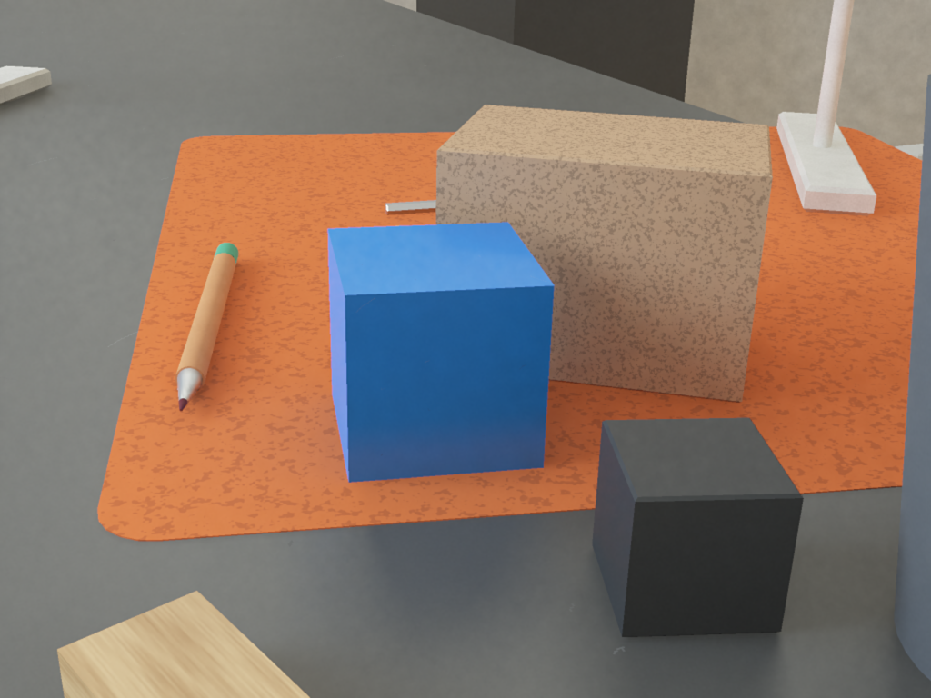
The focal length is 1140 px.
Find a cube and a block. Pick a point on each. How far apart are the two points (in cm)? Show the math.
Cube: pixel (694, 527), depth ≈ 22.1 cm
Block: pixel (438, 350), depth ≈ 27.3 cm
Difference across the image ≈ 6.1 cm
Depth difference = 27.3 - 22.1 = 5.2 cm
Distance = √(difference across the image² + depth difference²) = √(6.1² + 5.2²) = 8.0 cm
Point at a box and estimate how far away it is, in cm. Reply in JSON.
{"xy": [626, 236], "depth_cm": 31.7}
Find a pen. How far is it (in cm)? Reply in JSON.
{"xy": [205, 324], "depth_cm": 35.2}
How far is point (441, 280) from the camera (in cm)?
27.3
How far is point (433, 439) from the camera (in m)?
0.28
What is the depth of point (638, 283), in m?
0.32
